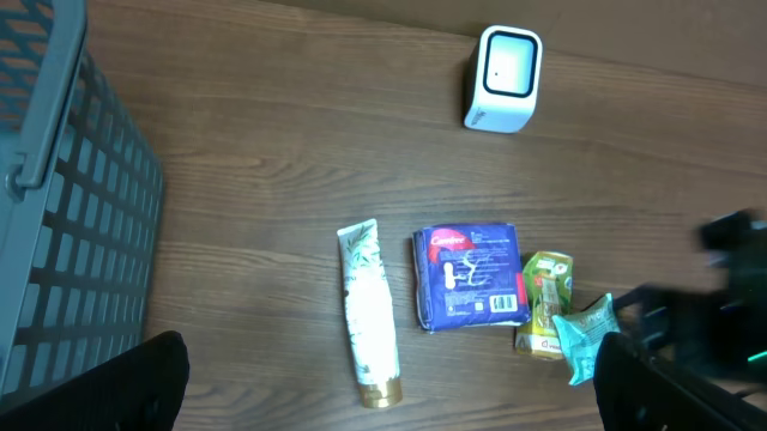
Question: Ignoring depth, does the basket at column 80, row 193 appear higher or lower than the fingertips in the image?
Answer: Higher

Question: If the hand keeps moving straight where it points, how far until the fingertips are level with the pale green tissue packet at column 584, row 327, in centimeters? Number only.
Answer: 28.3

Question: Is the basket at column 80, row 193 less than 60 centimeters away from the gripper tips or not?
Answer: Yes

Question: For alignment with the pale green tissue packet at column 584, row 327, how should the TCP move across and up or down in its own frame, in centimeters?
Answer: 23.4 to the right, 24.7 down

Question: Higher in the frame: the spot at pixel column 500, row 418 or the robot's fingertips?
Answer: The robot's fingertips

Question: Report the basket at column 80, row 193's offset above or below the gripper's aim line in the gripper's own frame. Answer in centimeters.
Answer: 3.7 down

